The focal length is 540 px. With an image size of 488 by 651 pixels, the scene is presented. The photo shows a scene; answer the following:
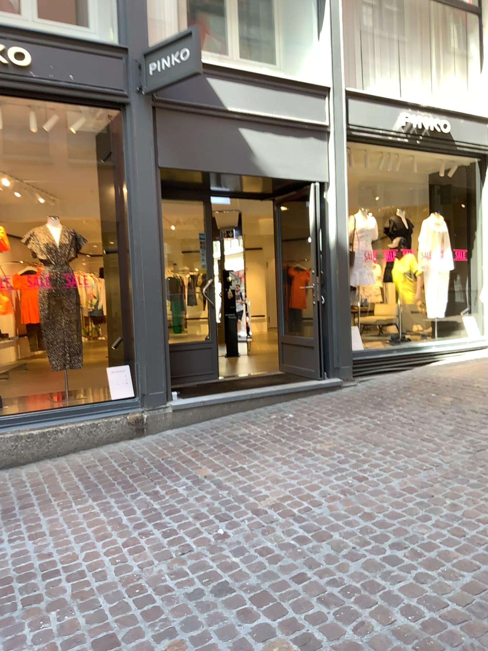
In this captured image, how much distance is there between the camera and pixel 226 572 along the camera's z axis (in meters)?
2.56

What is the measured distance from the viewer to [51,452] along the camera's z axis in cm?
456

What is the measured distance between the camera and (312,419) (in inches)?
195

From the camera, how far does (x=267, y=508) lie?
3.21 meters

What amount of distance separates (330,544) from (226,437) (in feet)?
6.83

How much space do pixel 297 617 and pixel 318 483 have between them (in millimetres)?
1365

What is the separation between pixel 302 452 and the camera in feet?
13.5

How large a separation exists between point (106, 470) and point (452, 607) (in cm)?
271

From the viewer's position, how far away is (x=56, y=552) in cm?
294

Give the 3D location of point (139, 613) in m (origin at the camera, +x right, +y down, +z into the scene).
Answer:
(-0.45, 1.23, 2.32)

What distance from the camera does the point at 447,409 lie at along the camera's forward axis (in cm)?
475

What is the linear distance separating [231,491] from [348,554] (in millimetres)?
1091

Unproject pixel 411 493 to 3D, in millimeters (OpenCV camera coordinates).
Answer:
(980, 997, 3201)

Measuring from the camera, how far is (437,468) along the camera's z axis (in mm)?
3537

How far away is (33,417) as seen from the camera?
4855mm

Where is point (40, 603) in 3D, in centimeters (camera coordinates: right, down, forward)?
(-94, 128, 249)
